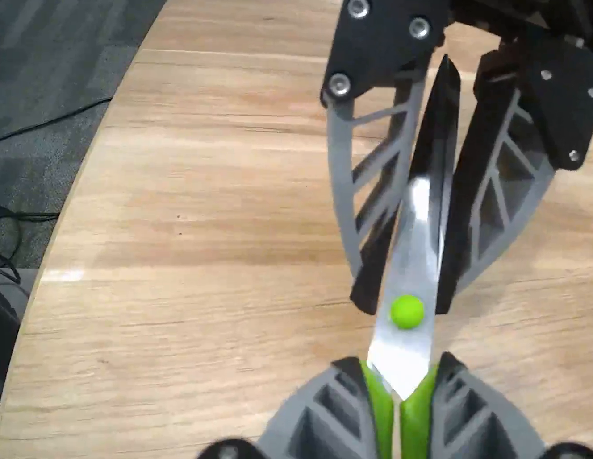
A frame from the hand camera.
distance from camera to the scissors at <409, 249> (mm)? -> 132 mm
In this picture, how far from the camera is point <194, 413> (mm)? -> 172 mm
Is point <130, 384> less than 440 mm out from the lens? -> yes
Give me the direct distance from point <362, 70> to the scissors at <409, 249>. Give it in mm. -> 56 mm
what depth is point <233, 49> at
Give it in mm. -> 306 mm
Which one is less deep in the scene, point <362, 70> or point <334, 257>? -> point <362, 70>
2000 mm — is point <19, 197> closer than that to the camera? -> yes
need distance point <258, 159> to point <130, 384>
Give it in mm. -> 131 mm
